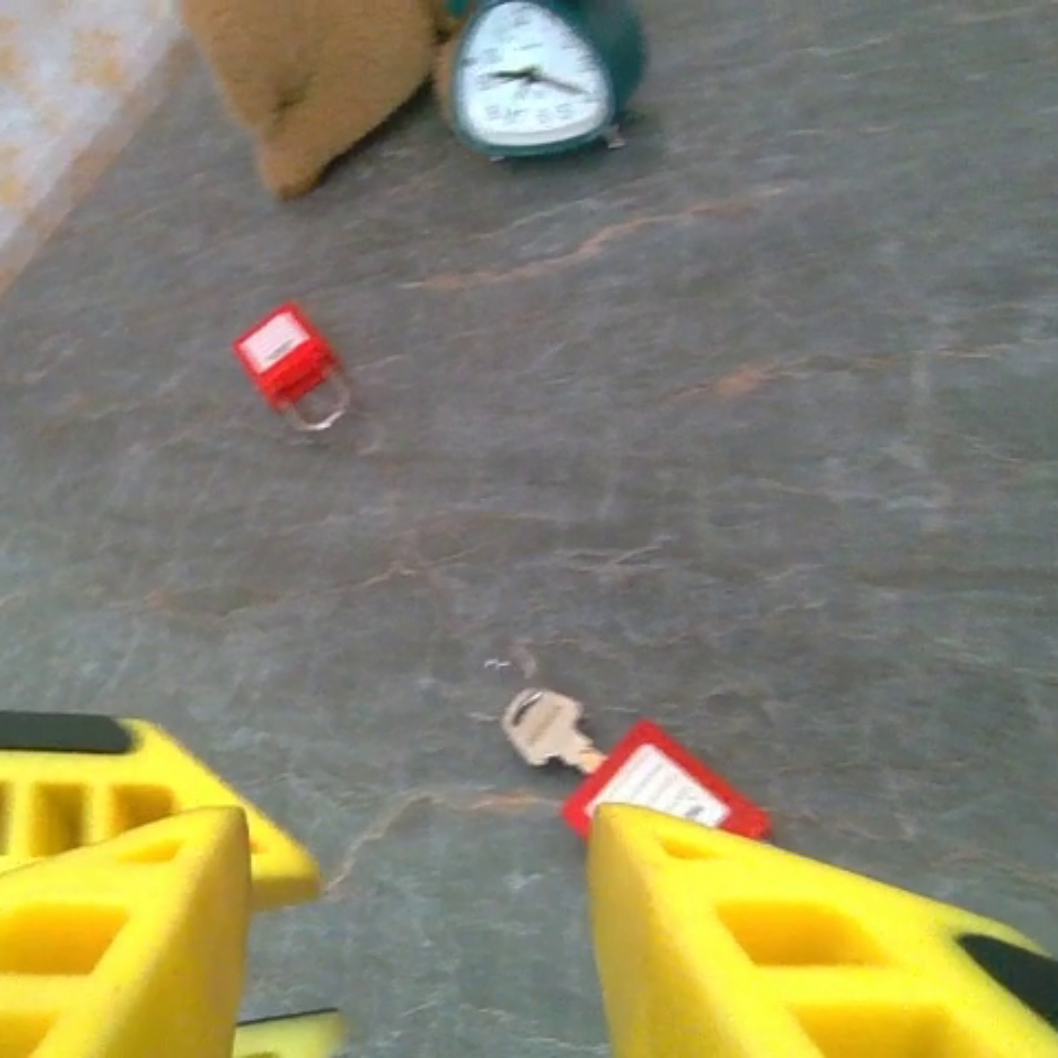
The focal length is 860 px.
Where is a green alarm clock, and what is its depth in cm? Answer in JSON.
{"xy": [547, 71], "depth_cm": 40.8}
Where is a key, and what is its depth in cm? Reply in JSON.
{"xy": [543, 717], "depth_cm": 28.9}
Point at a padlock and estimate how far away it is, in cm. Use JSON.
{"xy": [287, 358], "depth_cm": 41.9}
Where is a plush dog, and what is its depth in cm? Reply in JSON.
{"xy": [311, 71], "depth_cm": 47.3}
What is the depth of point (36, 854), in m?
0.12
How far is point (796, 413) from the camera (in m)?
0.31
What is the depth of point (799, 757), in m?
0.25
